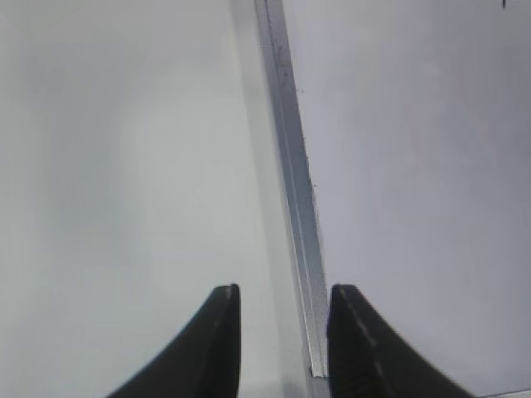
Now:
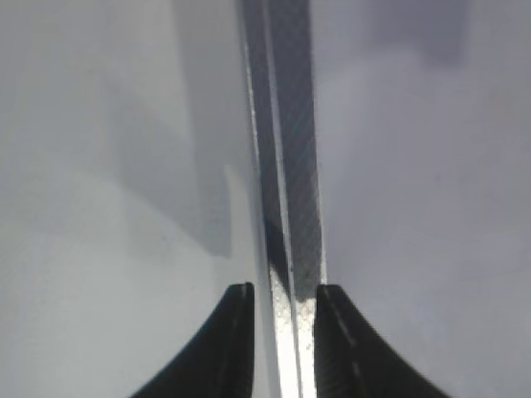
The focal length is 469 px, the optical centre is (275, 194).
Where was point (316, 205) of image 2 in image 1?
[285, 34]
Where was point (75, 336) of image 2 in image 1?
[169, 108]
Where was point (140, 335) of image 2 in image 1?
[201, 108]
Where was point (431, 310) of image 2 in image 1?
[354, 96]
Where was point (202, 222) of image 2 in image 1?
[231, 47]
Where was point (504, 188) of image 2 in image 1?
[380, 28]
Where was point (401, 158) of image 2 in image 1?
[325, 14]
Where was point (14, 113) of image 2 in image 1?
out of view
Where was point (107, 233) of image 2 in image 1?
[187, 53]
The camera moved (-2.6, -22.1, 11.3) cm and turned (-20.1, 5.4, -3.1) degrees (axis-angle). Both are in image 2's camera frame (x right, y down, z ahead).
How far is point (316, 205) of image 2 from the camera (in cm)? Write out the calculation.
Same point in image 1: (285, 34)
Lens distortion: small
With the camera's turn undone = (285, 34) rotated by (20.1, -5.4, 3.1) degrees = (253, -186)
Parallax in y = -186 - 205 = -391 px
Pixels from centre = -186 - 194 = -380 px
Depth = (focal length * move down - pixels from centre * move ahead) / parallax = (469 * (-22.1) - (-380) * 11.3) / (-391) = (-10364.9 - (-4294)) / (-391) = -6070.9 / (-391) = 15.5 cm
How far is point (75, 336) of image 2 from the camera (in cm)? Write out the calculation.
Same point in image 1: (169, 108)
Lens distortion: small
With the camera's turn undone = (169, 108) rotated by (20.1, -5.4, 3.1) degrees = (112, -96)
Parallax in y = -96 - 336 = -432 px
Pixels from centre = -96 - 194 = -290 px
Depth = (focal length * move down - pixels from centre * move ahead) / parallax = (469 * (-22.1) - (-290) * 11.3) / (-432) = (-10364.9 - (-3277)) / (-432) = -7087.9 / (-432) = 16.4 cm
